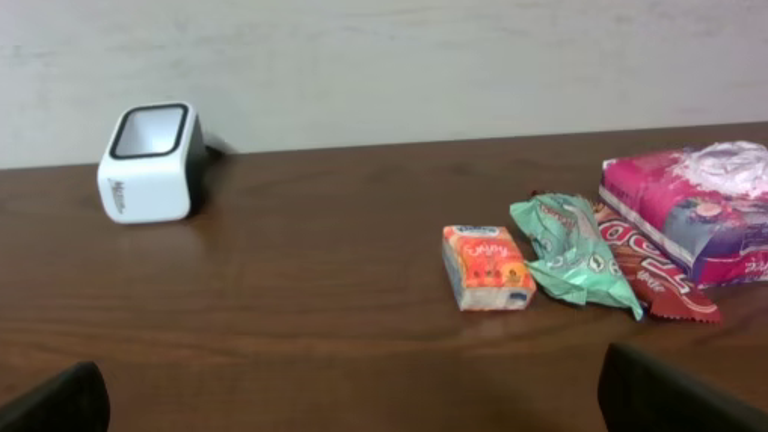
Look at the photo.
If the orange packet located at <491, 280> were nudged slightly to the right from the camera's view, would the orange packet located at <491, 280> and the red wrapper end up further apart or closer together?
Closer together.

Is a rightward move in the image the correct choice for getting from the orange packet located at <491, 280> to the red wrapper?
Yes.

